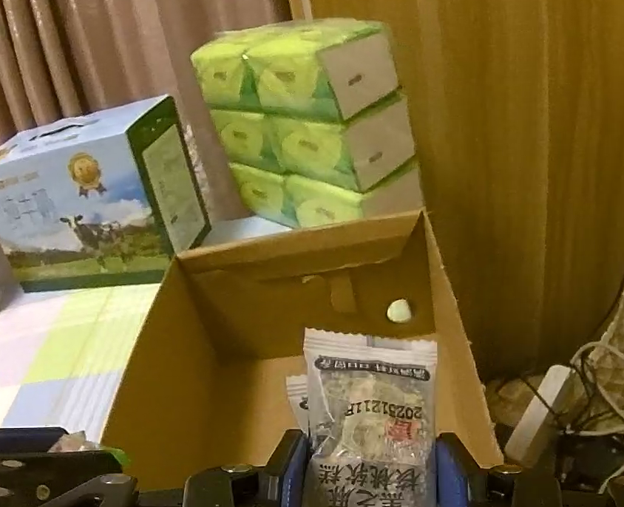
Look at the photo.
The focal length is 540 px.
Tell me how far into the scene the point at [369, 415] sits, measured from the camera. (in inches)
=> 5.3 inches
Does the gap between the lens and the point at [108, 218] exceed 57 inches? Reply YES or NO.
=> NO
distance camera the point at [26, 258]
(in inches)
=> 27.3 inches
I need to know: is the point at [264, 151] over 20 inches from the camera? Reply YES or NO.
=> YES
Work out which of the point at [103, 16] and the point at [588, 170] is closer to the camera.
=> the point at [588, 170]
